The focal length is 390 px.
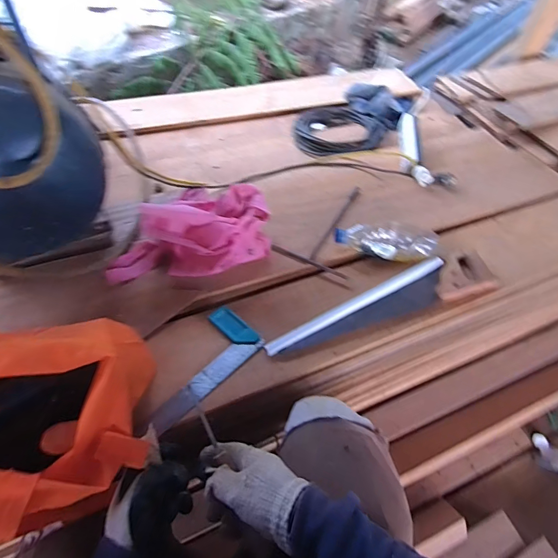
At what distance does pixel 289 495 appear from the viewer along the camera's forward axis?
451mm

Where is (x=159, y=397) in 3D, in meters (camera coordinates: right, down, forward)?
(-0.195, 0.192, 0.665)

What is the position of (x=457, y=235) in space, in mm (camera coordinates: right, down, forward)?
(424, -103, 908)

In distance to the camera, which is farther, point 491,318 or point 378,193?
point 378,193

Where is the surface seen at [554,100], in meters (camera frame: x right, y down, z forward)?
(1.066, -0.692, 1.440)

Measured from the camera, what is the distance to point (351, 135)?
1.224m

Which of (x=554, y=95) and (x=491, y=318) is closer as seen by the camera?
(x=491, y=318)

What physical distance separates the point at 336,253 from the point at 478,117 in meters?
1.020

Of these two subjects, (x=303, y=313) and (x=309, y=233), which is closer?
(x=303, y=313)

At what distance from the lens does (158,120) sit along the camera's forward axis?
1303 mm

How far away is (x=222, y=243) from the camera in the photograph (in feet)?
2.405

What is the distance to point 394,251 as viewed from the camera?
84.6cm

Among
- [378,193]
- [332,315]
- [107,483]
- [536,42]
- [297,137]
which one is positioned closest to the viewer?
[107,483]

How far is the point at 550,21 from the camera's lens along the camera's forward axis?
1.595m

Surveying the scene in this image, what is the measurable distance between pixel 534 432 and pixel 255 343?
78.2 centimetres

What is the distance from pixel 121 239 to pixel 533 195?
1.047 metres

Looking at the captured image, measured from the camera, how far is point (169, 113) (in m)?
1.332

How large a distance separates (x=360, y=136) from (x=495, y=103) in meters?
0.599

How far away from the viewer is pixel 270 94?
53.70 inches

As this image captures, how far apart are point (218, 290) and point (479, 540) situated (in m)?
0.732

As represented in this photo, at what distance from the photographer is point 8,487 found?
1.365ft

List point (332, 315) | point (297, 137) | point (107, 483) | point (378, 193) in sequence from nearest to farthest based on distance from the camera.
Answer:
1. point (107, 483)
2. point (332, 315)
3. point (378, 193)
4. point (297, 137)

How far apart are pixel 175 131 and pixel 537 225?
1084 millimetres
